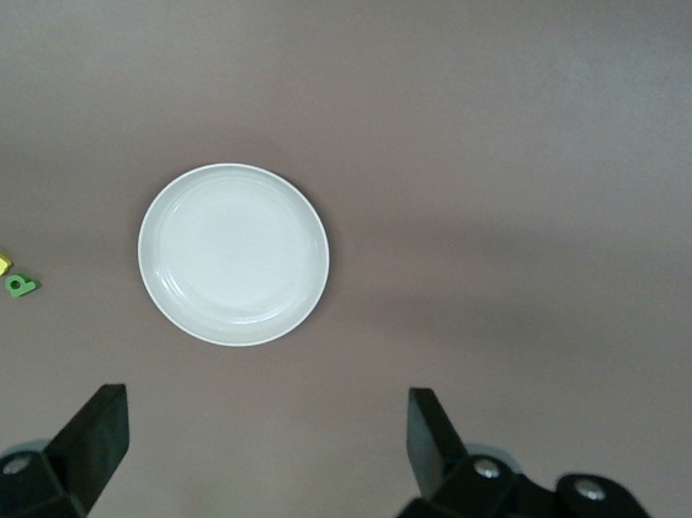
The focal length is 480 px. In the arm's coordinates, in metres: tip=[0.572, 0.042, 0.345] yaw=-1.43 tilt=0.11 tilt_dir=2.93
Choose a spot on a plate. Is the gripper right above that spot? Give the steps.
Plate: at (233, 241)
Where the gripper would land: (301, 212)
Offset right in the picture ~ -0.074 m
Offset up in the picture ~ -0.034 m
Picture right, in the arm's axes = (cos(yaw), sin(yaw)) = (cos(-1.43), sin(-1.43)) = (0.140, -0.990)
Picture up, in the arm's axes = (-sin(yaw), cos(yaw)) = (0.990, 0.140)
Move = offset right * picture right + offset up * picture up = -0.074 * (0.140, -0.990) + (-0.034) * (0.990, 0.140) = (-0.044, 0.068) m
Goal = tip + move = (0.572, 0.042) + (-0.044, 0.068) = (0.528, 0.110) m
Length of the move = sqrt((-0.044)**2 + 0.068**2) = 0.081 m
Lined up (within 0.02 m)? 0.081 >= 0.02, so no
